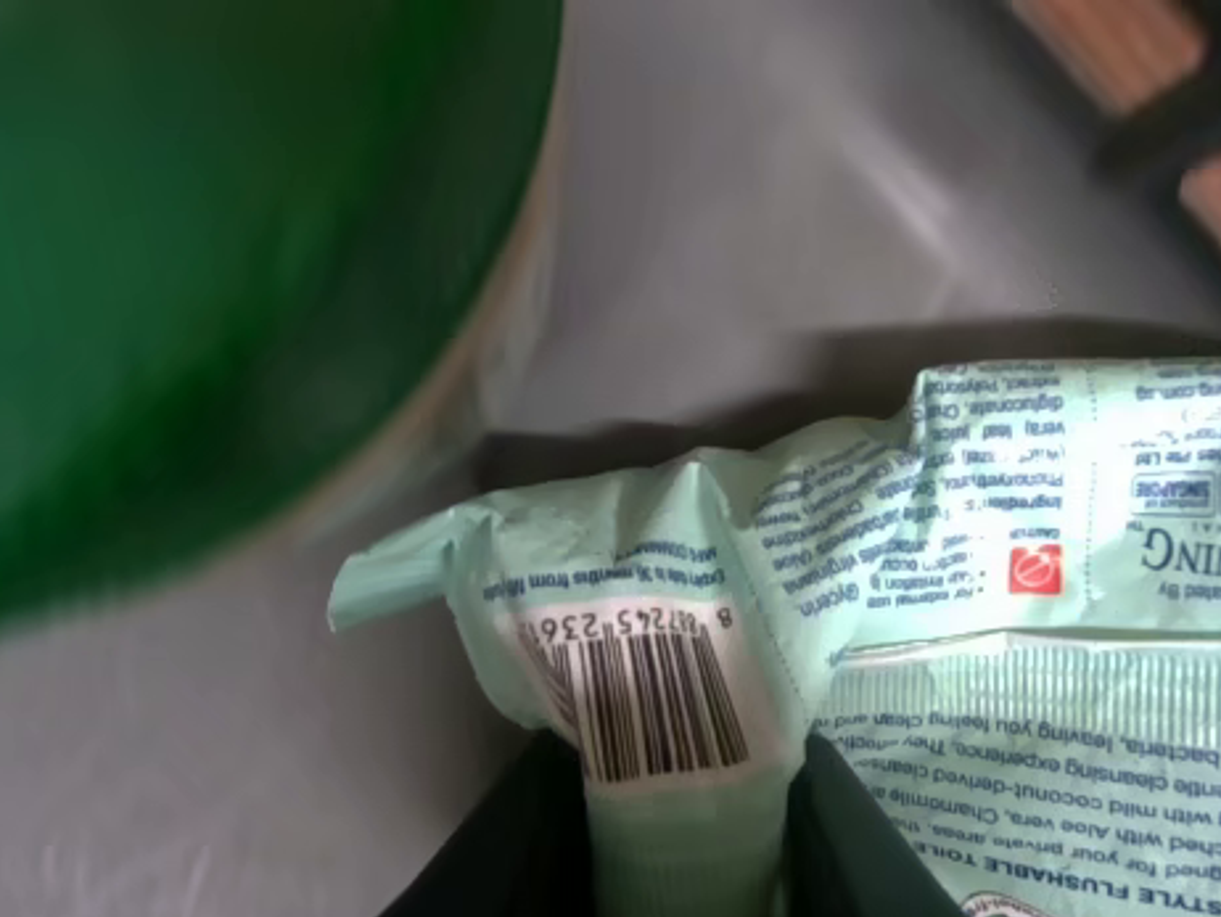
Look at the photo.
Judging by the image, how wide do you think the white barcode label seen at (640,661) is? Roughly is fine. Tell me briefly.
Around 2 cm, I'd say.

How far does the pale green packet seen at (1111,556) lie from the point of view of this shot? Roughly is fine. Tell me briefly.
It's about 9 cm away.

Let me know the depth of the white barcode label seen at (640,661). Roughly is fine. Tell me briefly.
Approximately 8 cm.

